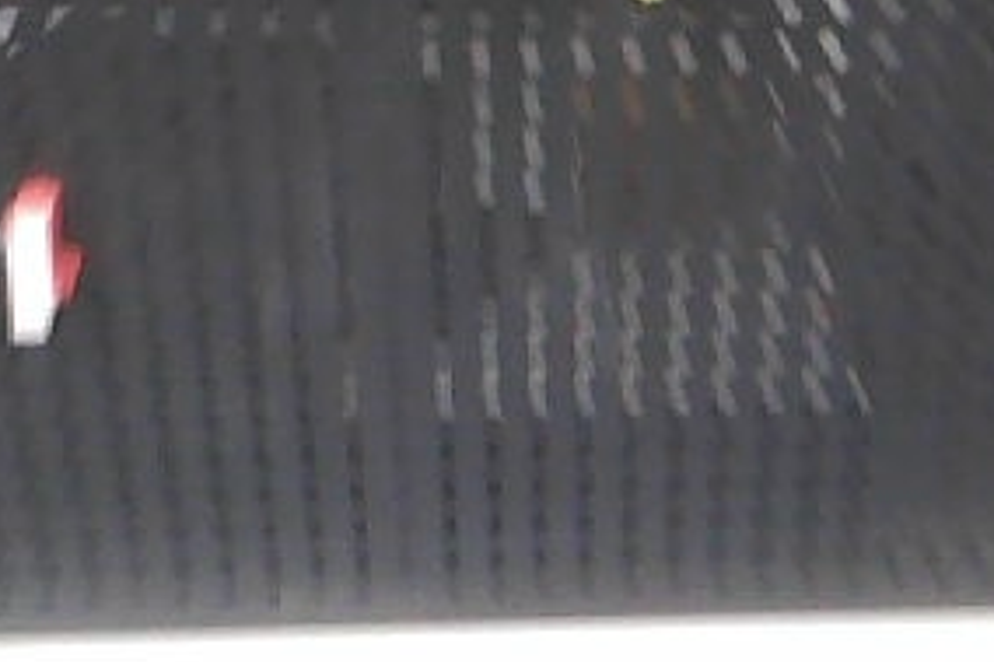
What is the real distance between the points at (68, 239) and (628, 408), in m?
0.193
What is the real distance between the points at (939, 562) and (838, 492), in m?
0.053
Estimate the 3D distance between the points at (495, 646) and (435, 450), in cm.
9.3
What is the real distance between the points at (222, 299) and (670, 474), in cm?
16.6
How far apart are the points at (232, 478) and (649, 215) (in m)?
0.174
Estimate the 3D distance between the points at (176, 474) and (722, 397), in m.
0.191
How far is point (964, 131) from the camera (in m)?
0.543
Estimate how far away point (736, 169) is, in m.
0.550
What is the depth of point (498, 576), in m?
0.619
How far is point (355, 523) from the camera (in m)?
0.607
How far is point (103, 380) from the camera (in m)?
0.576
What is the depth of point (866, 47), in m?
0.532
